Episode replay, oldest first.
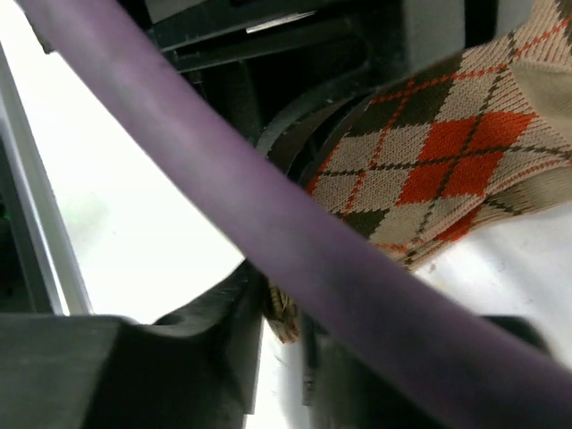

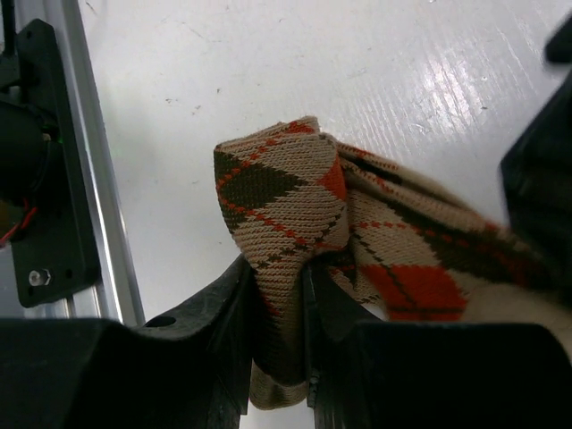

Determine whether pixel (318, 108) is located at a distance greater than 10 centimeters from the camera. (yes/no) yes
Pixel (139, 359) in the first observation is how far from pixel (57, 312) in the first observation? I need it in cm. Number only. 20.3
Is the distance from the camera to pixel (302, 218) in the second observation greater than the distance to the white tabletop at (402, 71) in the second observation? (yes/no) no
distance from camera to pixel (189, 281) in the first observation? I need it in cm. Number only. 17.9
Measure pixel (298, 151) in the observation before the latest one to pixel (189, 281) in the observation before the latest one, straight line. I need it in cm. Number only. 11.0
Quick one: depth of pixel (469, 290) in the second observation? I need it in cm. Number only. 12.8
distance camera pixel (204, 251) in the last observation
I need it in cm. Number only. 19.1
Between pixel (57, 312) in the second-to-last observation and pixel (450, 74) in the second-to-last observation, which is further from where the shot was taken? pixel (57, 312) in the second-to-last observation
